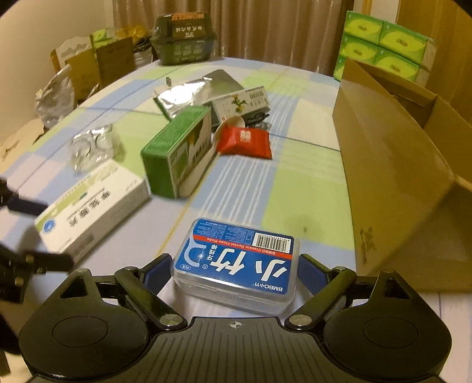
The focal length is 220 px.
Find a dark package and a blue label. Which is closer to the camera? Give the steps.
Dark package: at (182, 37), depth ≈ 49.7 cm
Blue label: at (239, 255), depth ≈ 12.8 cm
Compare the depths: 12.8 < 49.7
Closer: blue label
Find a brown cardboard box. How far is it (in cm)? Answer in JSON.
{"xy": [405, 145], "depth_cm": 12.0}
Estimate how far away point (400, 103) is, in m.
0.297
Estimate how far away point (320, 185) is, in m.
0.251
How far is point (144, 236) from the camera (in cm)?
19.4
